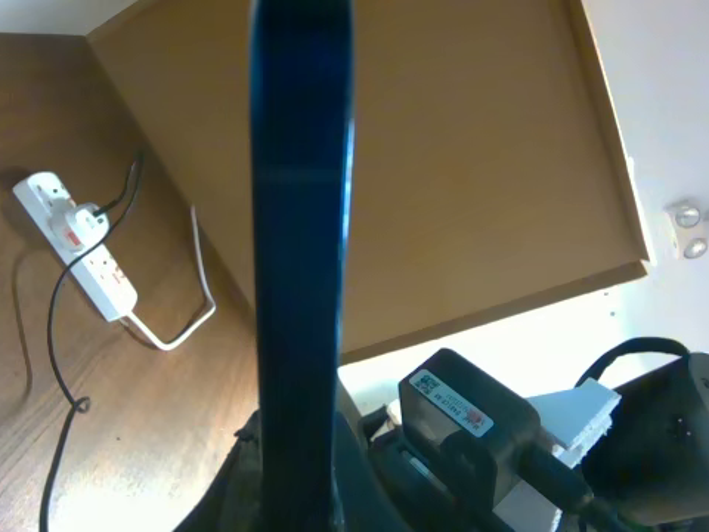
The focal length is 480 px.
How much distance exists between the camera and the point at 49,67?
701 millimetres

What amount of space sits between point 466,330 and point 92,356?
0.704 meters

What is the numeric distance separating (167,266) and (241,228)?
0.221m

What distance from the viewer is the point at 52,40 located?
73.8 cm

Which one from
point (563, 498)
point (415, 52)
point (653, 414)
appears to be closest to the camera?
point (563, 498)

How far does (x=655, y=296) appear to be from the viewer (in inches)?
94.50

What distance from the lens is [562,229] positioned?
37.09 inches

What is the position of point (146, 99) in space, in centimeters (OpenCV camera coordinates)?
(-40.0, -32.1, 89.0)

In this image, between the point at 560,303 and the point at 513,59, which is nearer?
the point at 513,59

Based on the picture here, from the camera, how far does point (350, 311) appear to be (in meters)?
1.017

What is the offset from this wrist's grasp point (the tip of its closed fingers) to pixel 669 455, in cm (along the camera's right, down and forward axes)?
(13.4, 4.1, 10.5)

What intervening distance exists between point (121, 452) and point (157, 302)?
255mm

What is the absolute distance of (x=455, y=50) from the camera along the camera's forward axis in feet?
2.704

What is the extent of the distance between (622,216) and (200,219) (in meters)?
0.820

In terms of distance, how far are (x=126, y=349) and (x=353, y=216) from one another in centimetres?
48.5

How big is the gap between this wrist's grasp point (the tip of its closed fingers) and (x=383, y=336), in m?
0.952

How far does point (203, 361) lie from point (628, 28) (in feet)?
6.744

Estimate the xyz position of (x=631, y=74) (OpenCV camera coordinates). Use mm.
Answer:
(1107, -769, 2019)

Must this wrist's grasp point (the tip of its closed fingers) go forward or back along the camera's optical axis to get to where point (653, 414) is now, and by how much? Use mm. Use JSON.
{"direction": "forward", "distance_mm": 111}

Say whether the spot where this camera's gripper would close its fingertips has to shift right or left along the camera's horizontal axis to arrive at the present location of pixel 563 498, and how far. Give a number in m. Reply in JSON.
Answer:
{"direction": "right", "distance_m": 0.079}

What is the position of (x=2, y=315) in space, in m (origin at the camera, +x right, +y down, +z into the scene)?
(-0.364, 0.051, 0.461)

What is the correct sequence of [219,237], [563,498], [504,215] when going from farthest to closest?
[219,237]
[504,215]
[563,498]

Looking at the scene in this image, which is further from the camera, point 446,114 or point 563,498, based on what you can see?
point 446,114

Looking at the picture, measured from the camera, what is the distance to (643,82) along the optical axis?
2.031 meters

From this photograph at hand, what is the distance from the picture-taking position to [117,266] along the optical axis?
636 mm

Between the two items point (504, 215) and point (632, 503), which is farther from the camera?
point (504, 215)

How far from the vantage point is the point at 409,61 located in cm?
82.9
